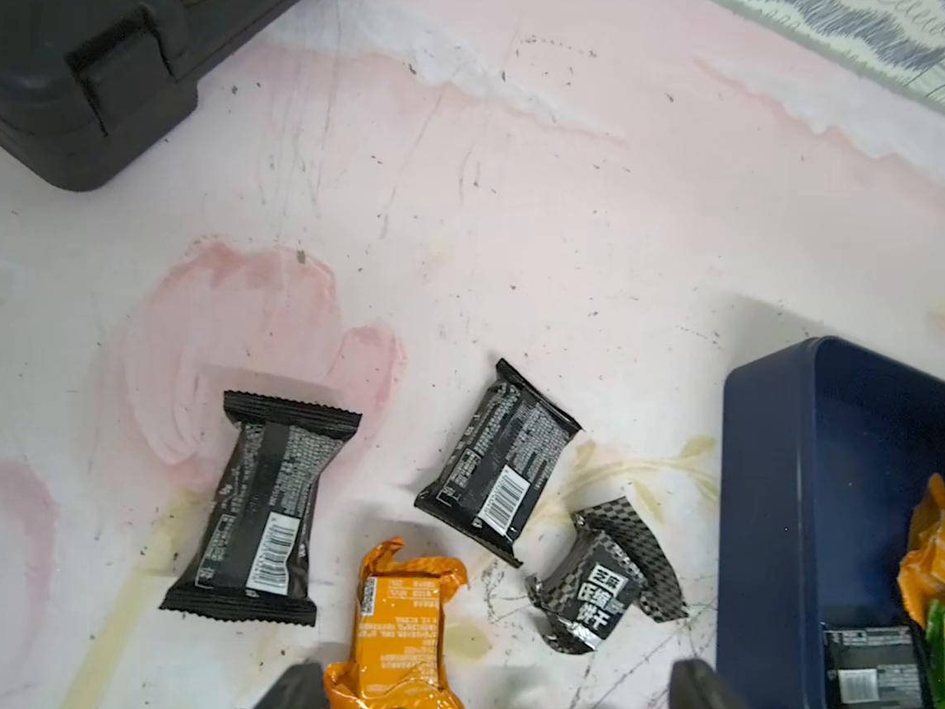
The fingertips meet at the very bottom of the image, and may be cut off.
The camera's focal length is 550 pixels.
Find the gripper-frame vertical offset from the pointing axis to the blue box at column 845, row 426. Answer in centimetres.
9.9 centimetres down.
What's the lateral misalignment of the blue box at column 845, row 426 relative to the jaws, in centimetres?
22.8 centimetres right.
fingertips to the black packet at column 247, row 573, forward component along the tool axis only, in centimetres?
8.9 centimetres.
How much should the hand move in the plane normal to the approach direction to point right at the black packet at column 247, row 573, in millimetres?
91 millimetres left, 62 millimetres down.
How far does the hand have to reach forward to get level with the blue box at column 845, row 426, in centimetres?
24.6 centimetres.
